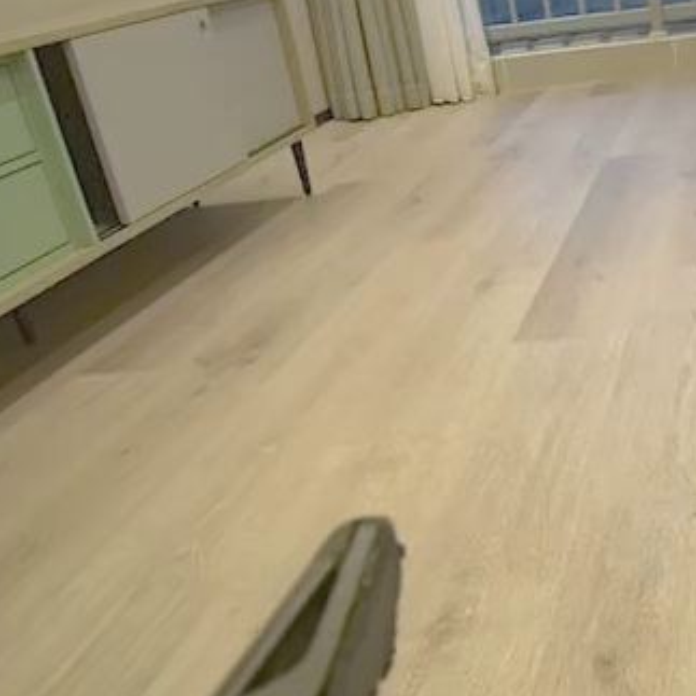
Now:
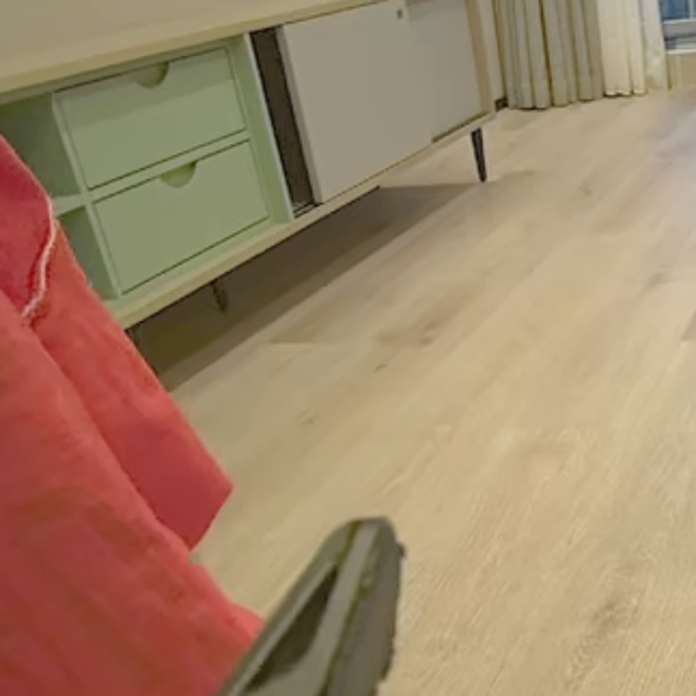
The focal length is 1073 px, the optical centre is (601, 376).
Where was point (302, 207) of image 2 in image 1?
[107, 230]
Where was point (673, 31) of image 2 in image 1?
[496, 36]
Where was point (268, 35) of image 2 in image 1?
[54, 51]
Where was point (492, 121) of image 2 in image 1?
[314, 133]
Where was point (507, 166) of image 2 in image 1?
[333, 179]
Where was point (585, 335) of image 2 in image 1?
[416, 344]
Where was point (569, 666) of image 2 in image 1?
[402, 685]
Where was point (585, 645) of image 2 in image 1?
[418, 661]
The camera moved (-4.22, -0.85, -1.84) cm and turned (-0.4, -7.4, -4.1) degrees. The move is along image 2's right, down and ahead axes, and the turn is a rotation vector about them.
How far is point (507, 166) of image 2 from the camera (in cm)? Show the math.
Same point in image 1: (333, 179)
Lens distortion: small
Corrected for the turn = (333, 179) rotated by (0.4, 7.4, 4.1) degrees = (491, 162)
Parallax in x = 491 - 507 = -16 px
Pixels from centre = 491 - 601 = -110 px
Depth = (focal length * move right - pixels from centre * move ahead) / parallax = (1073 * (-4.22) - (-110) * (-1.84)) / (-16) = (-4528.06 - 202.4) / (-16) = -4730.46 / (-16) = 295.7 cm
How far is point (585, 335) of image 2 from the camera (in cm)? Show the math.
Same point in image 1: (416, 344)
Lens distortion: small
Corrected for the turn = (416, 344) rotated by (0.4, 7.4, 4.1) degrees = (559, 329)
Parallax in x = 559 - 585 = -26 px
Pixels from centre = 559 - 601 = -42 px
Depth = (focal length * move right - pixels from centre * move ahead) / parallax = (1073 * (-4.22) - (-42) * (-1.84)) / (-26) = (-4528.06 - 77.28) / (-26) = -4605.34 / (-26) = 177.1 cm
